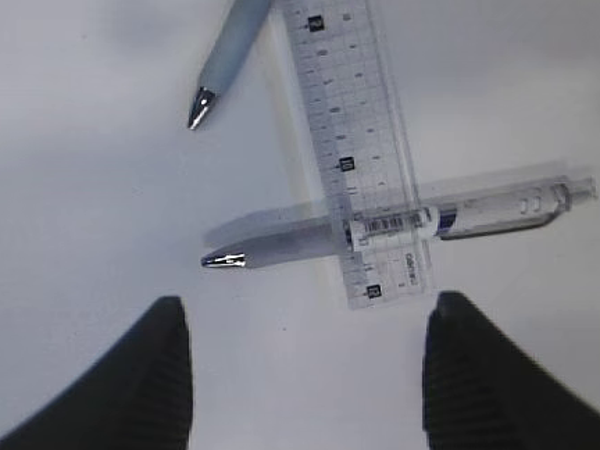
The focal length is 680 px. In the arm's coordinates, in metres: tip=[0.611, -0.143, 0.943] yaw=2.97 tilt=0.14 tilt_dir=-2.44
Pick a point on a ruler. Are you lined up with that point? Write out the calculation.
Ruler: at (345, 100)
Where the gripper would land: (266, 125)
Gap right in the image: about 0.028 m
Gap up in the image: about 0.011 m
Image right, in the arm's axes = (cos(yaw), sin(yaw)) = (cos(2.97), sin(2.97)) = (-0.985, 0.171)
Image up, in the arm's axes = (-sin(yaw), cos(yaw)) = (-0.171, -0.985)
Move = gap right * image right + gap up * image up = 0.028 * (-0.985, 0.171) + 0.011 * (-0.171, -0.985) = (-0.029, -0.006) m
Goal = tip + move = (0.611, -0.143) + (-0.029, -0.006) = (0.582, -0.149) m
Length of the move = sqrt((-0.029)^2 + (-0.006)^2) = 0.030 m
Lined up (within 0.02 m)? 0.030 >= 0.02, so no
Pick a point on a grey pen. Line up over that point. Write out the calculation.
Grey pen: at (281, 242)
Where the gripper would land: (266, 125)
Gap right in the image: about 0.004 m
Gap up in the image: about -0.041 m
Image right, in the arm's axes = (cos(yaw), sin(yaw)) = (cos(2.97), sin(2.97)) = (-0.985, 0.171)
Image up, in the arm's axes = (-sin(yaw), cos(yaw)) = (-0.171, -0.985)
Move = gap right * image right + gap up * image up = 0.004 * (-0.985, 0.171) + (-0.041) * (-0.171, -0.985) = (0.003, 0.041) m
Goal = tip + move = (0.611, -0.143) + (0.003, 0.041) = (0.614, -0.102) m
Length of the move = sqrt(0.003^2 + 0.041^2) = 0.041 m
Lined up before moving (within 0.02 m)? 0.041 >= 0.02, so no
